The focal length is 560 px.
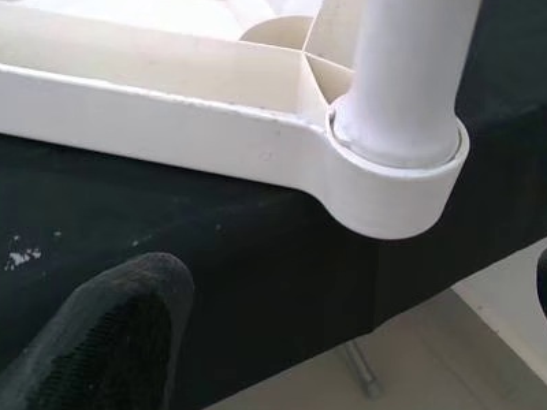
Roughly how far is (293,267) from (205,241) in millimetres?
48

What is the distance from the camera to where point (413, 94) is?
0.204 metres

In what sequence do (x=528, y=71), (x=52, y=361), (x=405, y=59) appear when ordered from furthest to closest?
(x=528, y=71) > (x=405, y=59) > (x=52, y=361)

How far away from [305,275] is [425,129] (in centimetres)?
10.2

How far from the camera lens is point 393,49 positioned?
0.643ft

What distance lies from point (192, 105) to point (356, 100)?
69mm

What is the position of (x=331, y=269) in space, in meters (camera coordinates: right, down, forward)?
(0.030, 0.033, 0.285)

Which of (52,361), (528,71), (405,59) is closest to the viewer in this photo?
(52,361)

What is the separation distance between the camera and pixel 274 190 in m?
0.260

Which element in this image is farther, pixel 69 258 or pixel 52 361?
pixel 69 258

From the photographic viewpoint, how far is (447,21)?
0.611ft

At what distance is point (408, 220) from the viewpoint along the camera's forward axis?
0.766 feet

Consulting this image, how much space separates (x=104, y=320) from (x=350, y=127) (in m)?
0.163

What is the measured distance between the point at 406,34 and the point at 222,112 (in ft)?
0.279

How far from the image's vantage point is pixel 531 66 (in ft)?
1.185

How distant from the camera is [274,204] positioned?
0.255m

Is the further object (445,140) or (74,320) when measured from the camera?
(445,140)

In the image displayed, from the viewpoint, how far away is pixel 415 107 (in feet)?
0.678

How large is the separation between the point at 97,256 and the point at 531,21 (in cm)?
36.0

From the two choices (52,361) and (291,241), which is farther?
(291,241)

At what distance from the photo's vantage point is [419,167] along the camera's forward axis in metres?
0.221

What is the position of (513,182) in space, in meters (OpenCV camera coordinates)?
(0.151, -0.014, 0.338)

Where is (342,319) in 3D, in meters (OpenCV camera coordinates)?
(0.039, 0.064, 0.310)
